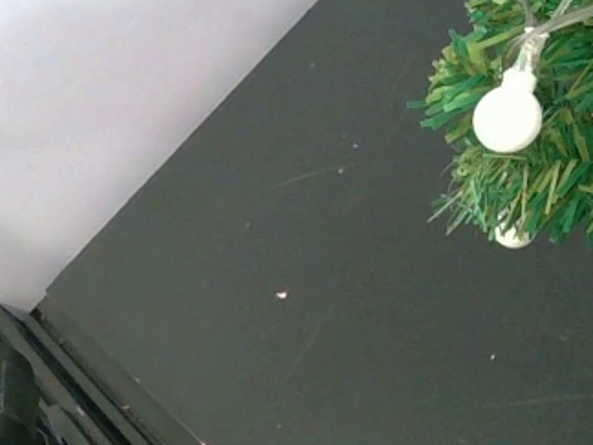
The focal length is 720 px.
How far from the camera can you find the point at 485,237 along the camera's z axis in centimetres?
43.6

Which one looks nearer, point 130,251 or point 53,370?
point 53,370

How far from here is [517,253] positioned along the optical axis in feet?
1.366

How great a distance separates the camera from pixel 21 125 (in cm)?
66.6

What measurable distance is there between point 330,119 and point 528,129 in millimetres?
439

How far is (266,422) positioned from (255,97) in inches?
13.99

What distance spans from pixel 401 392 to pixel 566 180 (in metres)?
0.211

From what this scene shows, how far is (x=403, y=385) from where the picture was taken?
1.285 feet

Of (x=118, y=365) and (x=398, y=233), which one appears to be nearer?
(x=398, y=233)

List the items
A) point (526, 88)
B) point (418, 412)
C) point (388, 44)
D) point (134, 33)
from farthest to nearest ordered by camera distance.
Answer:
point (134, 33) > point (388, 44) > point (418, 412) > point (526, 88)

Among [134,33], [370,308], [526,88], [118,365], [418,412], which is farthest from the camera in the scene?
[134,33]

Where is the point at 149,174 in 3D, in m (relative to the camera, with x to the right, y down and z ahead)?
(-0.155, -0.049, 0.758)

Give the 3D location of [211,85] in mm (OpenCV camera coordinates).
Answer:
(-91, -144, 779)

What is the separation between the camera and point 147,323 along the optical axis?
21.33 inches

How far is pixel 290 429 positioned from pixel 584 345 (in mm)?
166

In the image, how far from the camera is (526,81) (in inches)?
6.67

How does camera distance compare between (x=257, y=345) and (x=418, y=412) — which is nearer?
(x=418, y=412)

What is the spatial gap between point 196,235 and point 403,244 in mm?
193

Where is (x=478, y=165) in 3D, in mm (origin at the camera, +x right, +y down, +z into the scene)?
(55, -17, 224)

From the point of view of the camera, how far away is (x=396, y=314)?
1.404ft

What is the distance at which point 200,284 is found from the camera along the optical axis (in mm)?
542

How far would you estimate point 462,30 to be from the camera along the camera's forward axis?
0.591 metres

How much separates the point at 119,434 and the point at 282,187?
0.739 feet
